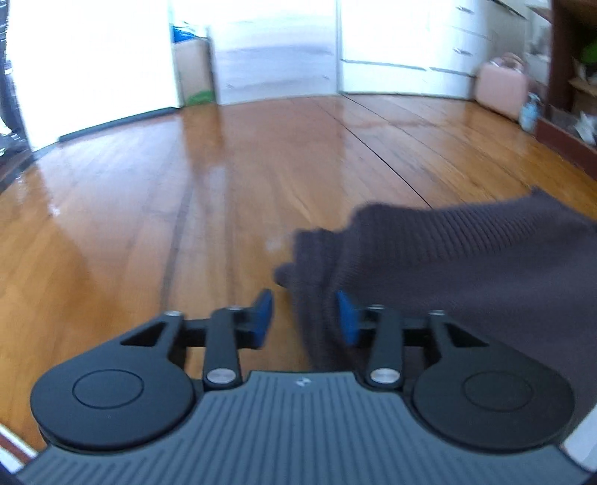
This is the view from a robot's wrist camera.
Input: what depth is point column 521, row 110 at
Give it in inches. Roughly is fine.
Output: Maybe 27 in.
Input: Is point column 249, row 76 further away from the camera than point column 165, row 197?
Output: Yes
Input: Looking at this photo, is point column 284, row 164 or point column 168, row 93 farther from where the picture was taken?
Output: My answer is point column 168, row 93.
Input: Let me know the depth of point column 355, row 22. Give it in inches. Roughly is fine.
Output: The depth is 30 in.
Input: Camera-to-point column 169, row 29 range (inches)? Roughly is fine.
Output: Approximately 26 in.
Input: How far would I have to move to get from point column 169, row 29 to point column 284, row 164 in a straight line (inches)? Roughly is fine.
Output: About 28 in apart.
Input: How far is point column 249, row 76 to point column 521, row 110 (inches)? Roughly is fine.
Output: I get 39 in.
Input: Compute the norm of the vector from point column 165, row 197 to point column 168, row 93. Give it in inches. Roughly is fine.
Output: Roughly 24 in.
